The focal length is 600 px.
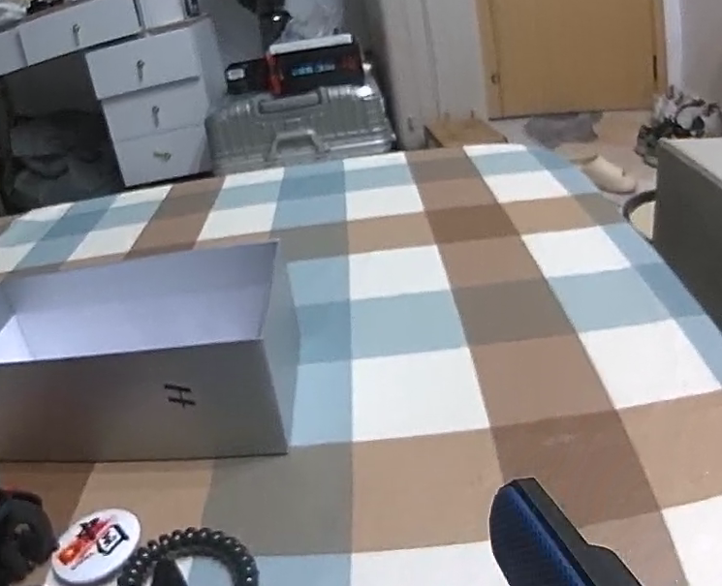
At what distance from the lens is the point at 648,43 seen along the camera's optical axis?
207.9cm

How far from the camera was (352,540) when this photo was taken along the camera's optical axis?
0.723ft

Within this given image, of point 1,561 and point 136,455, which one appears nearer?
point 1,561

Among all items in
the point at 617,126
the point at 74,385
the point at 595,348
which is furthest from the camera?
the point at 617,126

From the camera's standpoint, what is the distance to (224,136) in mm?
1501

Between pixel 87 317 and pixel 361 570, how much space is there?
0.227 meters

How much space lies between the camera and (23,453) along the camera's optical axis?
0.265 metres

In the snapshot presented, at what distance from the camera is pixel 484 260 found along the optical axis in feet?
1.319

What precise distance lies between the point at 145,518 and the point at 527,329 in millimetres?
222

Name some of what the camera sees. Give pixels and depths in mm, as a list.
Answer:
- open silver box (122,382): 242 mm
- round badge (88,546): 214 mm

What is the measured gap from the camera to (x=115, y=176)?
1.877 metres

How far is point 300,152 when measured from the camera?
5.005 ft

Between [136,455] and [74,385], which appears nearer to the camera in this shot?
[74,385]

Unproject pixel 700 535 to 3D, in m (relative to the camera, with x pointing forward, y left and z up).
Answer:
(0.196, -0.139, -0.092)

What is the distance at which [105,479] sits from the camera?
0.845 feet

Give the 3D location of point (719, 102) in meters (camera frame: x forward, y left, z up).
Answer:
(1.881, -1.385, 0.703)

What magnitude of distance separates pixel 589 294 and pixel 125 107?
1.673 meters

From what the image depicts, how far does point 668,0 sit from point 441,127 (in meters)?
1.301
